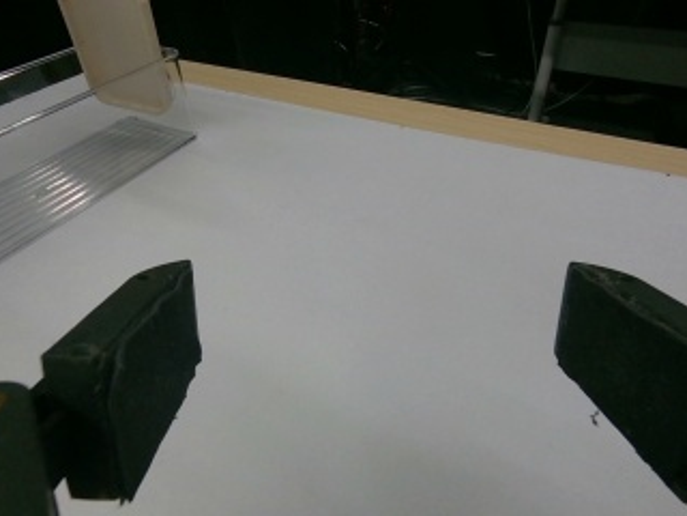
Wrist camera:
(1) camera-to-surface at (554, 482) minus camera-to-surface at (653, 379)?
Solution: By about 105mm.
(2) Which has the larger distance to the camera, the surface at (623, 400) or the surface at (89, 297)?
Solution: The surface at (89, 297) is the more distant one.
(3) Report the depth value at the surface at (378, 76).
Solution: It's roughly 1920mm from the lens.
